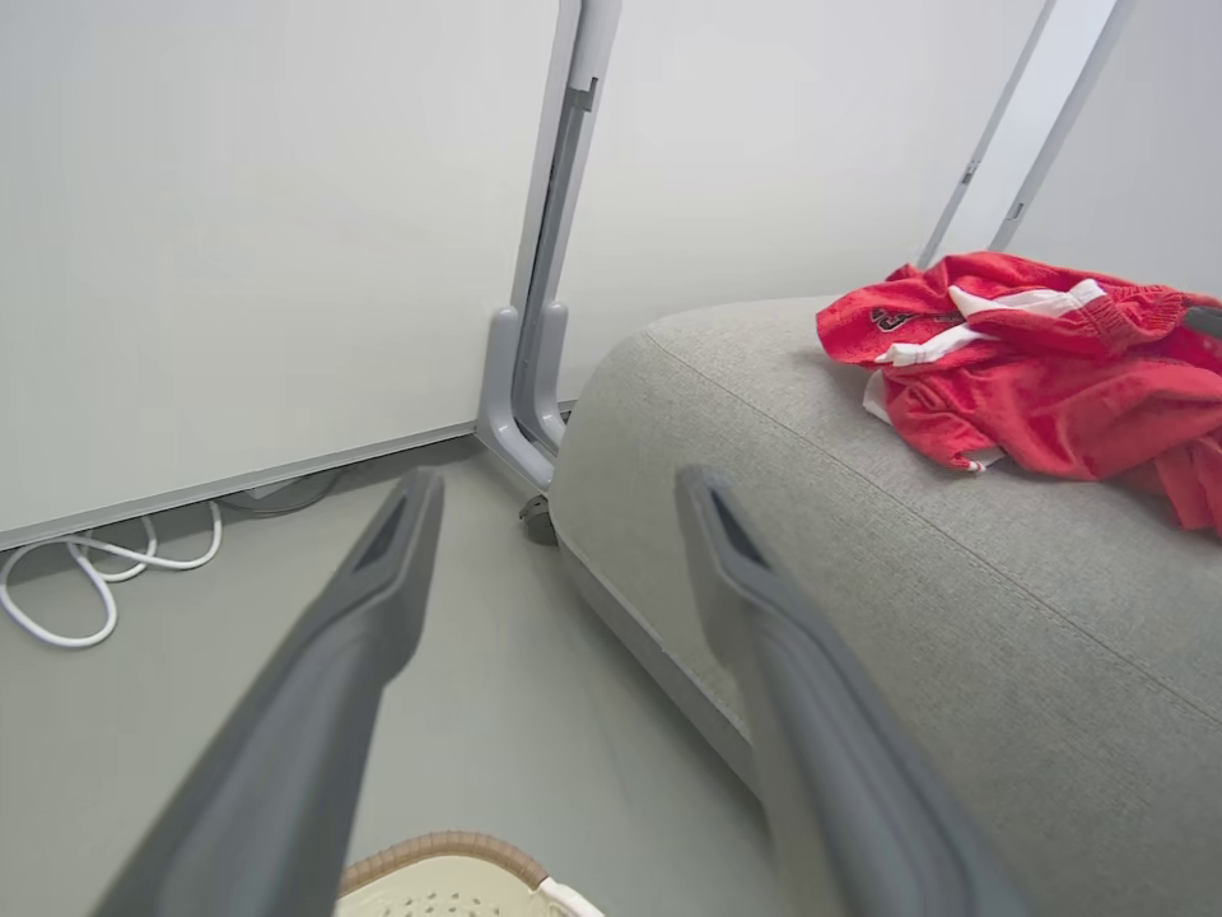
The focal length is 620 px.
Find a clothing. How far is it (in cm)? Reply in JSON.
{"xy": [1053, 396], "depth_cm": 37.7}
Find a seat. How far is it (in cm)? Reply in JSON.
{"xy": [1040, 661], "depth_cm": 31.5}
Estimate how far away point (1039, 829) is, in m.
0.309
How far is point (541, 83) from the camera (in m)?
0.634
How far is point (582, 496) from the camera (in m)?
0.584
